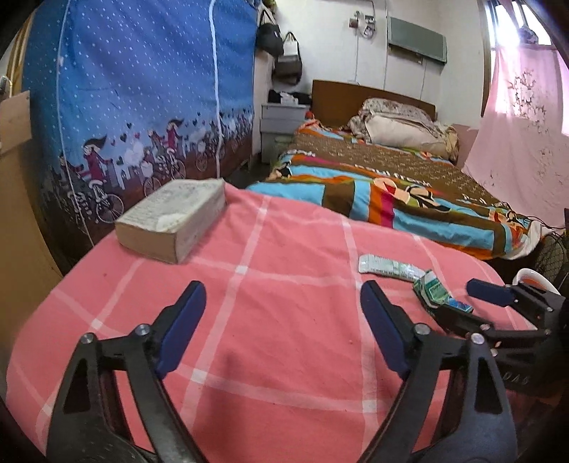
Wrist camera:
Operator: Where in the image do you see a blue fabric wardrobe, and how far from the camera (in centimetres)? If something is missing from the image, reply None.
Robot: (142, 89), 48.7 centimeters
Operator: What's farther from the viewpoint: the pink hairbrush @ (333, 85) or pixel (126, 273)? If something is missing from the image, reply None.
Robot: None
